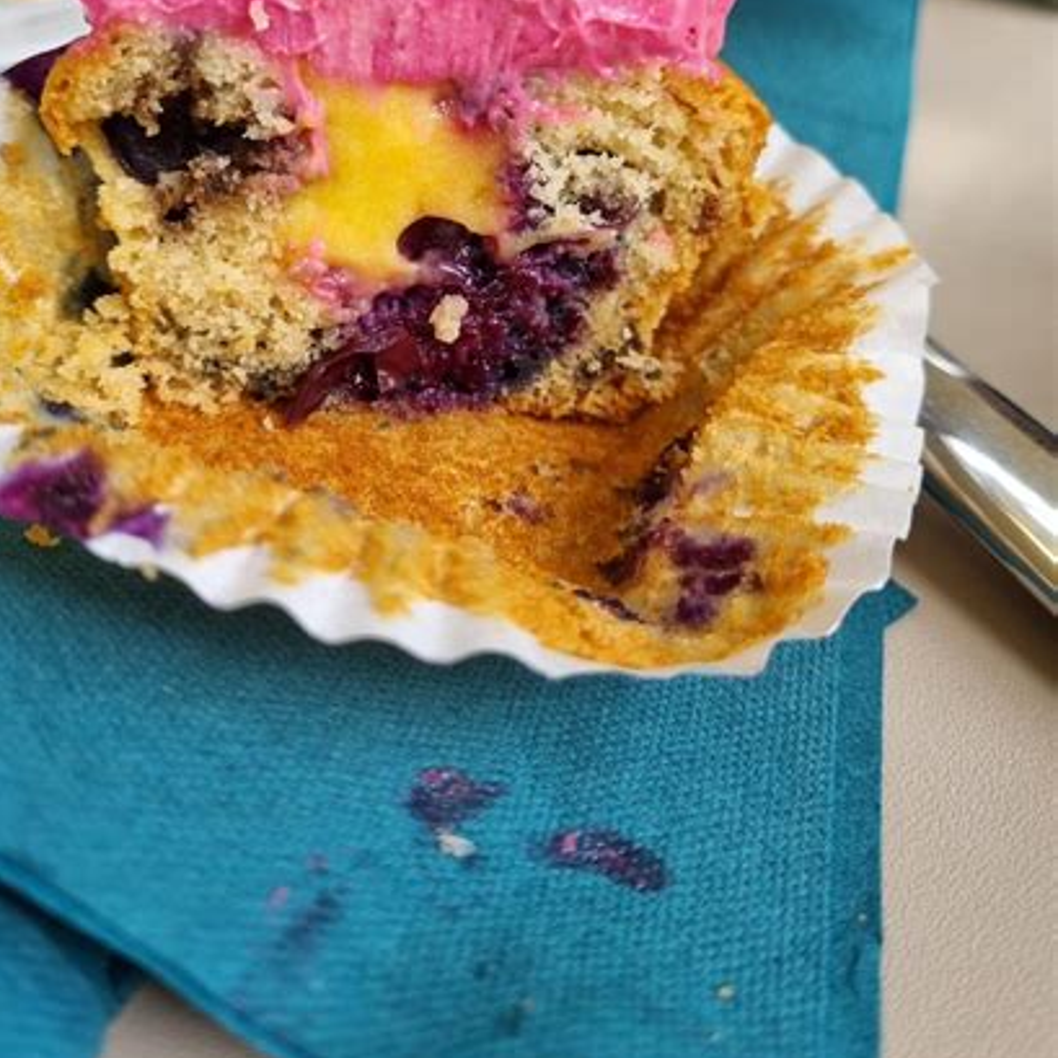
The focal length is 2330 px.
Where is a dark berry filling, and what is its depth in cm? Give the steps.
Position in the image: (482, 329)
Edges: (288, 404), (614, 257)
Size in pixels = √((614 - 288)² + (404 - 257)²) = 358 px
Real size ≈ 3.7 cm
Distance = focal length · real size / size in pixels = 2330 · 3.7 / 358 = 24.1 cm
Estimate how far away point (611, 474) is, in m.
0.231
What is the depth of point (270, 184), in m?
0.230
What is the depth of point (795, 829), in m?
0.190
